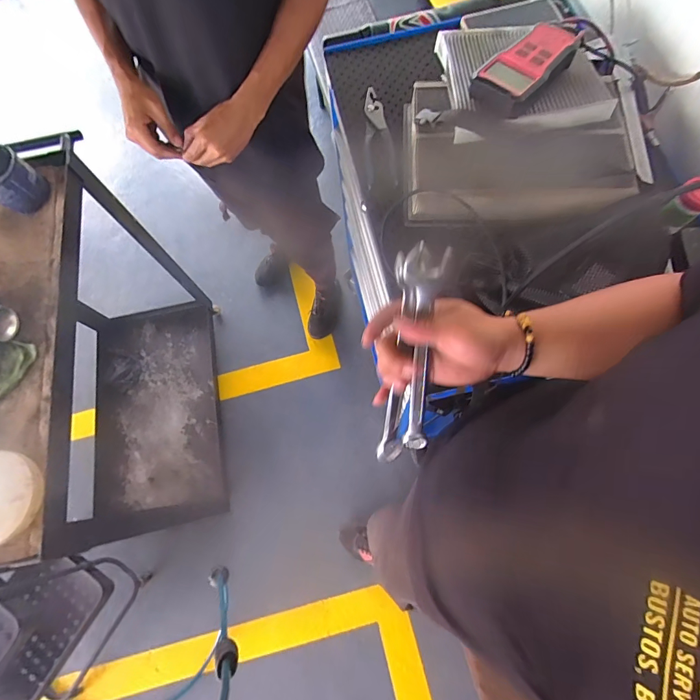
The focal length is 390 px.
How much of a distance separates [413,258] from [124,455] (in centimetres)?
142.0

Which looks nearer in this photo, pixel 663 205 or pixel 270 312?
pixel 663 205

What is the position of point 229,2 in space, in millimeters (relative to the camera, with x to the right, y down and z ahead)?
(-173, -499, 552)

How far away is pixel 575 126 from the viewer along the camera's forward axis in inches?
20.86

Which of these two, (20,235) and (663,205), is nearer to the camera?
(663,205)

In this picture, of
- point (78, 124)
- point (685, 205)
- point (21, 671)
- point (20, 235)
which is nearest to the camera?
point (685, 205)

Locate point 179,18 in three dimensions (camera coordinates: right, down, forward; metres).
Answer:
(-0.255, -0.496, 0.574)

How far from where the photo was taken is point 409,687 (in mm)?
1208

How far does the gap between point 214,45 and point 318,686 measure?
5.531ft

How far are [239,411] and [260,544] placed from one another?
467 millimetres

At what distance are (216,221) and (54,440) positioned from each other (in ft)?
4.668

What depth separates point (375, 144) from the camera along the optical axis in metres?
0.630

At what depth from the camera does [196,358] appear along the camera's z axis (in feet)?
4.827

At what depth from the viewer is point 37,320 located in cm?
74.5

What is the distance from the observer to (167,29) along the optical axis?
0.592 meters

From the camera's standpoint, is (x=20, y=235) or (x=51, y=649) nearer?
(x=20, y=235)

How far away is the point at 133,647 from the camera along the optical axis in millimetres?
1232

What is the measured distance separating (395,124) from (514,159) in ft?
0.739

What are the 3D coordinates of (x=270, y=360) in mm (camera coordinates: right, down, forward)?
(-312, 43, 1515)

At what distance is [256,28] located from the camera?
58.4cm

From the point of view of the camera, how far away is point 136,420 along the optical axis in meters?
1.409

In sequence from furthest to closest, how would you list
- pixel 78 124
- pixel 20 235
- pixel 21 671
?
pixel 78 124 > pixel 21 671 > pixel 20 235

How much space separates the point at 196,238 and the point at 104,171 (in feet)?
1.741
